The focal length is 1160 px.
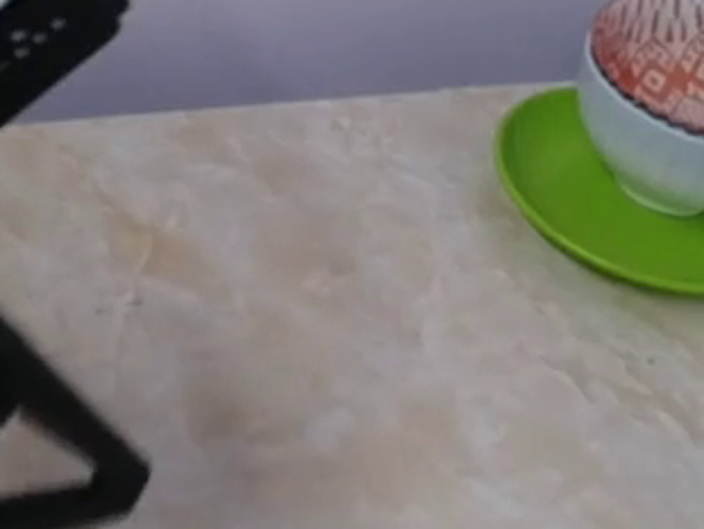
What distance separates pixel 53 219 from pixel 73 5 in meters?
0.241

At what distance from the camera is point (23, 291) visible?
44.0 cm

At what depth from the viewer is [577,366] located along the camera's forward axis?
0.467m

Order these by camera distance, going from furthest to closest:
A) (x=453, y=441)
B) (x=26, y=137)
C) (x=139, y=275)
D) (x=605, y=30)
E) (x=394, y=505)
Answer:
(x=605, y=30)
(x=26, y=137)
(x=139, y=275)
(x=453, y=441)
(x=394, y=505)

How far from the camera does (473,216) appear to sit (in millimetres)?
526

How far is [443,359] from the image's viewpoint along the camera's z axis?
456mm

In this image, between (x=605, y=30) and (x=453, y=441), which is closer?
(x=453, y=441)

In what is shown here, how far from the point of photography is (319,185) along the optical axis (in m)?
0.522

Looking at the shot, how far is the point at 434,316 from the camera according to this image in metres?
0.473

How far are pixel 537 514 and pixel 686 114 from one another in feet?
0.806

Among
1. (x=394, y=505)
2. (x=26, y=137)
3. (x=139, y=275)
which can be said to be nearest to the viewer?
(x=394, y=505)

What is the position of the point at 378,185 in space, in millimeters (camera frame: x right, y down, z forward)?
(12, -36, 530)

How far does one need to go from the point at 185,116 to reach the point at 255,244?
0.092 metres

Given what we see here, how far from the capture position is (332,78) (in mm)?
633

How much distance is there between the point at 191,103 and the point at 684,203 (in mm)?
258

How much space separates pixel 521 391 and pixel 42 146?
0.771ft

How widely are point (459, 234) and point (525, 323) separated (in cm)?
5.7

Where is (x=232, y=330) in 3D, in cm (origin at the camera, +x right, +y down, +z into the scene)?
(-4.6, 2.5, 44.6)

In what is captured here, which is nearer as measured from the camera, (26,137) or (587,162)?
(26,137)

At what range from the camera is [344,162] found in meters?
0.537

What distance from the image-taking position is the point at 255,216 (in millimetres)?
498

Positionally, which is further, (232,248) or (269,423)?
(232,248)

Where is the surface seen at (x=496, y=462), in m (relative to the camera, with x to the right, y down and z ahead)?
(0.053, 0.072, 0.422)
